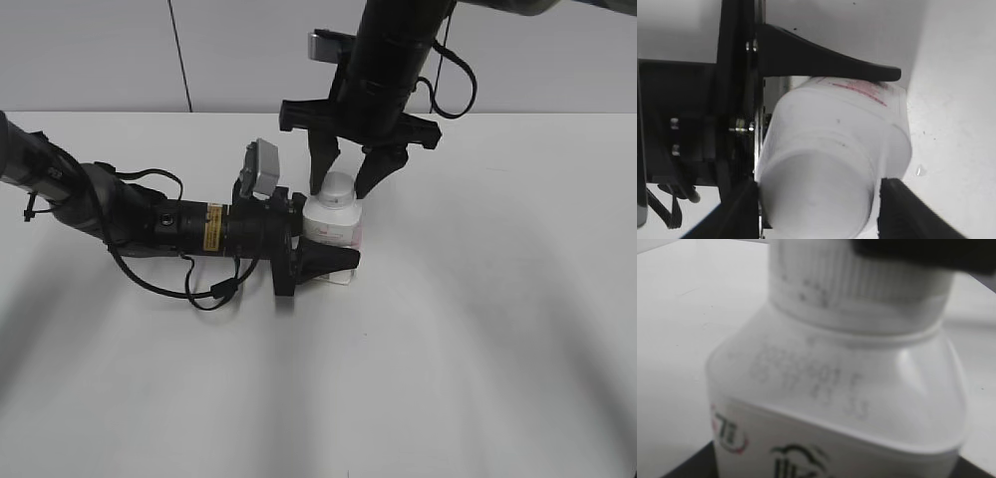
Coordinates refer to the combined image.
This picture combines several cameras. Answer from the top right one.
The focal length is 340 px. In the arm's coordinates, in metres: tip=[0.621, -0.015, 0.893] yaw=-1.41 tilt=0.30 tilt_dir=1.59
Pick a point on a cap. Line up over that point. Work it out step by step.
Cap: pixel (815, 194)
Spot straight below the gripper: (820, 204)
Error right in the image ~ 0.002 m
Error up in the image ~ 0.011 m
Image right, in the arm's axes = (cos(yaw), sin(yaw)) = (cos(-1.41), sin(-1.41)) = (0.160, -0.987)
Image up, in the arm's axes = (-sin(yaw), cos(yaw)) = (0.987, 0.160)
Move = error right * image right + error up * image up = 0.002 * (0.160, -0.987) + 0.011 * (0.987, 0.160) = (0.011, 0.000) m
New position = tip + move = (0.621, -0.015) + (0.011, 0.000) = (0.632, -0.015) m
Distance to move = sqrt(0.011**2 + 0.000**2) = 0.011 m
Already lined up (within 0.02 m)? 0.011 < 0.02, so yes
